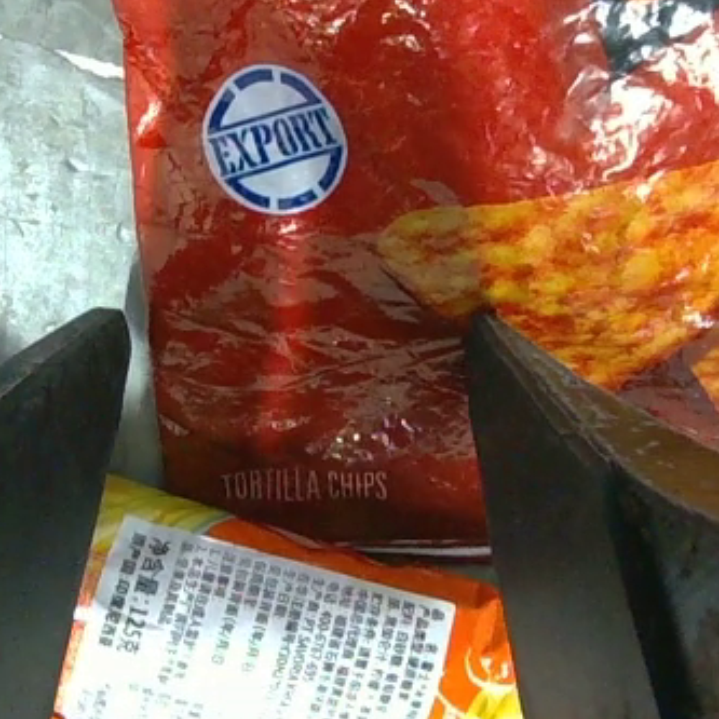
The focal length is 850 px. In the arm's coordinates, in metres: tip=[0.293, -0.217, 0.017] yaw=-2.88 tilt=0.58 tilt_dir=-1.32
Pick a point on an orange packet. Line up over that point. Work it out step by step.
Orange packet: pixel (227, 629)
Going straight down, the gripper lands at: (335, 341)
Error right in the picture ≈ -0.019 m
Error up in the picture ≈ -0.043 m
Picture right, in the arm's axes = (cos(yaw), sin(yaw)) = (cos(-2.88), sin(-2.88)) = (-0.966, -0.259)
Picture up, in the arm's axes = (-sin(yaw), cos(yaw)) = (0.259, -0.966)
Move = error right × picture right + error up × picture up = -0.019 × (-0.966, -0.259) + (-0.043) × (0.259, -0.966) = (0.007, 0.046) m
Target = tip + move = (0.293, -0.217) + (0.007, 0.046) = (0.300, -0.171) m
Length of the move = √(0.007² + 0.046²) = 0.047 m
Lined up already (within 0.02 m)? 0.047 ≥ 0.02, so no
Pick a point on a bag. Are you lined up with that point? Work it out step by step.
Bag: pixel (597, 29)
Going straight down, the gripper lands at: (335, 341)
Error right in the picture ≈ 0.037 m
Error up in the picture ≈ 0.054 m
Picture right, in the arm's axes = (cos(yaw), sin(yaw)) = (cos(-2.88), sin(-2.88)) = (-0.966, -0.259)
Picture up, in the arm's axes = (-sin(yaw), cos(yaw)) = (0.259, -0.966)
Move = error right × picture right + error up × picture up = 0.037 × (-0.966, -0.259) + 0.054 × (0.259, -0.966) = (-0.022, -0.062) m
Target = tip + move = (0.293, -0.217) + (-0.022, -0.062) = (0.271, -0.279) m
Length of the move = √((-0.022)² + (-0.062)²) = 0.066 m
Lined up (within 0.02 m)? 0.066 ≥ 0.02, so no
